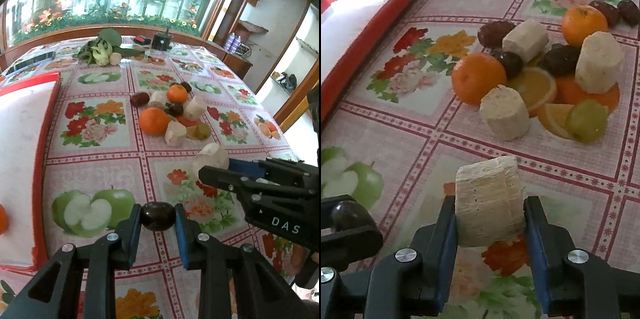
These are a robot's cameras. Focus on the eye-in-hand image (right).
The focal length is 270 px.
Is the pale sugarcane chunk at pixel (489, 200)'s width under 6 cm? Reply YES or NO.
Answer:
YES
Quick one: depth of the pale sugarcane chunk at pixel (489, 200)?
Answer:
10.5 cm
